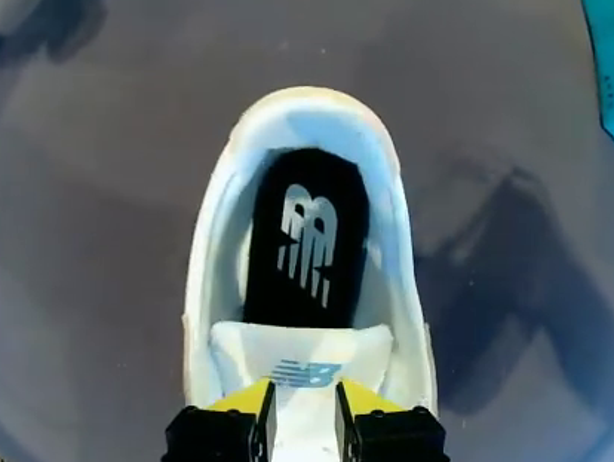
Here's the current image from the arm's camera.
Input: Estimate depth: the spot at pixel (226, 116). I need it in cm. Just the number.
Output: 19.6
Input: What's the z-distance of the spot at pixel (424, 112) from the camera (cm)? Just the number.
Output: 20.2
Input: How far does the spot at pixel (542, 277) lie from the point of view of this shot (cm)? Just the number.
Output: 20.7
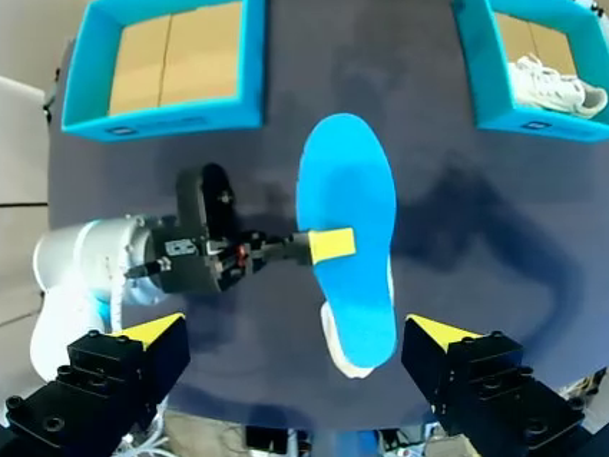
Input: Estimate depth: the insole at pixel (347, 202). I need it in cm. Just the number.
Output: 25.7
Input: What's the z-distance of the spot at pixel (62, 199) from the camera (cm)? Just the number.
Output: 57.0
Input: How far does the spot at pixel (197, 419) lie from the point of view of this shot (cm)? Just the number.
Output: 146.8
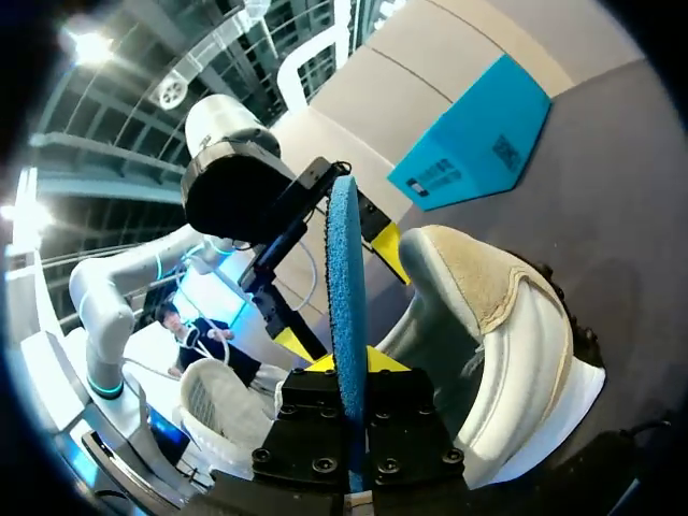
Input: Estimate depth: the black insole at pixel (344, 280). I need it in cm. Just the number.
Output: 6.7
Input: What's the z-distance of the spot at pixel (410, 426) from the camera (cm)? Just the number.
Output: 5.8
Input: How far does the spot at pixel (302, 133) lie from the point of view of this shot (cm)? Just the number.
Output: 154.1
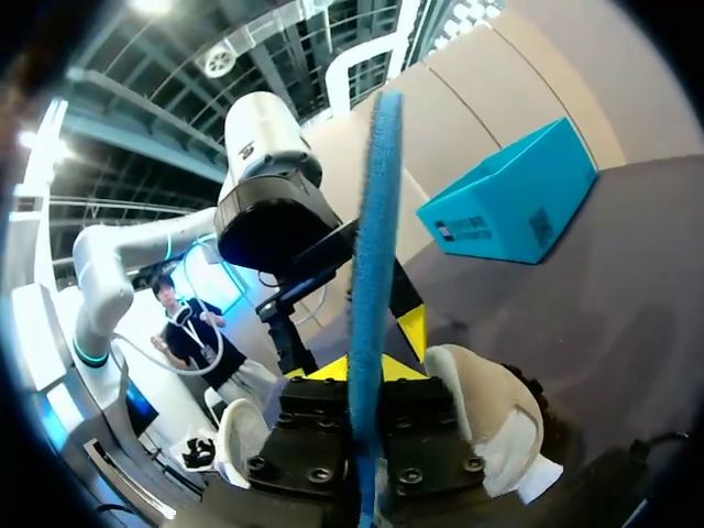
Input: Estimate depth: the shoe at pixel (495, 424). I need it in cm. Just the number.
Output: 6.3
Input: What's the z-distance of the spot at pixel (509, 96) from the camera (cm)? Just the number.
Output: 117.3
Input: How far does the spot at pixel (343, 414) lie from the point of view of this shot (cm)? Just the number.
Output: 7.0
